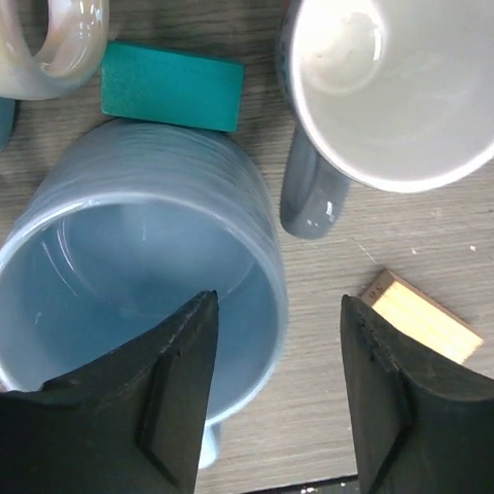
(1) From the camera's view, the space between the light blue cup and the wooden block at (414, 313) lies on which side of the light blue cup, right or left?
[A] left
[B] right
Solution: B
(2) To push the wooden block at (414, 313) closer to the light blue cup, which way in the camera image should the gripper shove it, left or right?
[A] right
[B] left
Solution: B
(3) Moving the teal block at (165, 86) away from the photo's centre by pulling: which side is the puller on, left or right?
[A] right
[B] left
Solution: B
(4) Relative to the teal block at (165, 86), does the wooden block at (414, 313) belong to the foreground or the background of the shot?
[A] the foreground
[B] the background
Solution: B
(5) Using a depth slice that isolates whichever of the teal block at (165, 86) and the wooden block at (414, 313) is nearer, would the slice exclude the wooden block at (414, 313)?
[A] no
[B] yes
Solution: B
